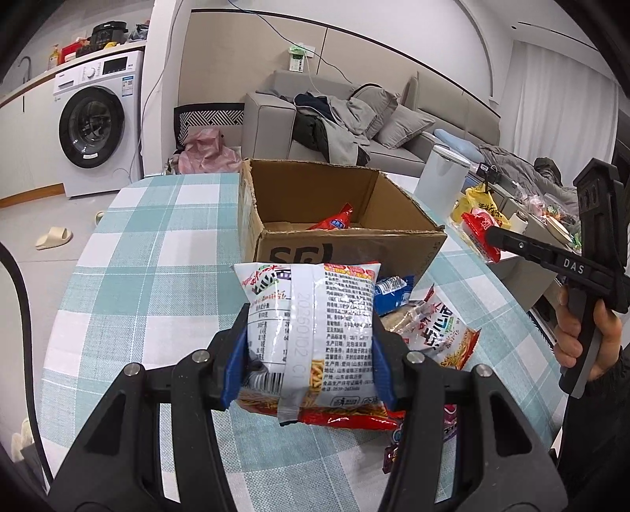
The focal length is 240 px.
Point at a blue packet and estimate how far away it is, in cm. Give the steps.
Pixel: (392, 291)
Edges: (392, 276), (394, 310)
Size in the image = √((394 - 392)² + (310 - 276)²) = 34 px
Physical size ≈ 3.7 cm
Depth = focal length × physical size / size in the image = 240 × 3.7 / 34 = 26.1 cm
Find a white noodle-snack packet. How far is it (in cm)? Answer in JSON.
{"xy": [311, 334], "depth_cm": 9.1}
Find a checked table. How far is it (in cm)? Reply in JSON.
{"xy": [158, 283], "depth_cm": 29.1}
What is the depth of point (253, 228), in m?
0.248
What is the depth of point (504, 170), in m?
2.092
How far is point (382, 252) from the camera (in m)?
0.272
